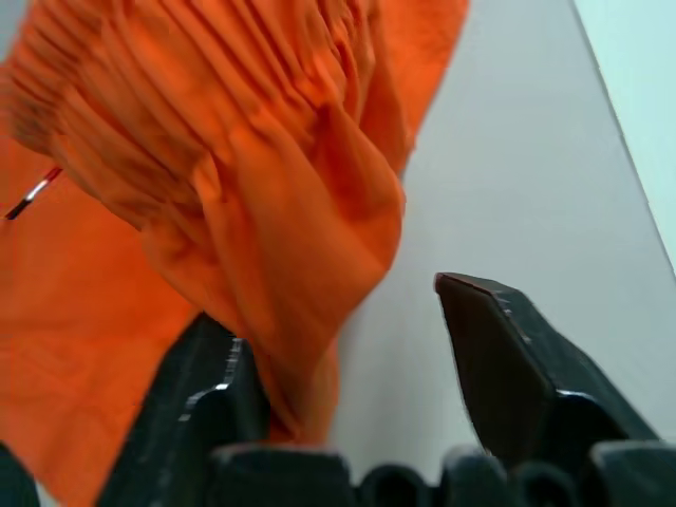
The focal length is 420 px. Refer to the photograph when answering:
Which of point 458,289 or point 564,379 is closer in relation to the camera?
point 564,379

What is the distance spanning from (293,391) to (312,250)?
0.027 m

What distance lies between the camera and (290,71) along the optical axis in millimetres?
72

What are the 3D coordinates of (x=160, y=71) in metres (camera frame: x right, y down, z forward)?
(-0.027, -0.029, 0.066)

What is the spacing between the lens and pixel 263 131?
6.8 cm

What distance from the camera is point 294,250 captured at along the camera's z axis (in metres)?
0.068

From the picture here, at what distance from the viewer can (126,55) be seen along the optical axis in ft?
0.219

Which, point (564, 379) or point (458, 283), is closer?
point (564, 379)

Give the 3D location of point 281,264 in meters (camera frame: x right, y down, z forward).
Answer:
(-0.008, 0.002, 0.068)

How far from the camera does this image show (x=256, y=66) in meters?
0.069

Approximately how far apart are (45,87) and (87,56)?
11mm

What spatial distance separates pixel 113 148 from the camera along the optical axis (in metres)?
0.073

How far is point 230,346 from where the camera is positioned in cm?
6.4

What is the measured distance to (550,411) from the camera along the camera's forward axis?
0.197 ft

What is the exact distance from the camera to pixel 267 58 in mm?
70

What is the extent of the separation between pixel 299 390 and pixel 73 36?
72mm

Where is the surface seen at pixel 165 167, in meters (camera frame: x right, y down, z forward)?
(-0.029, -0.015, 0.072)

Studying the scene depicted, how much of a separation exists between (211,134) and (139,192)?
0.77 inches

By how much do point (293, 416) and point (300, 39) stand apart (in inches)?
2.69

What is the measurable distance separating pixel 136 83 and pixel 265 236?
32 mm
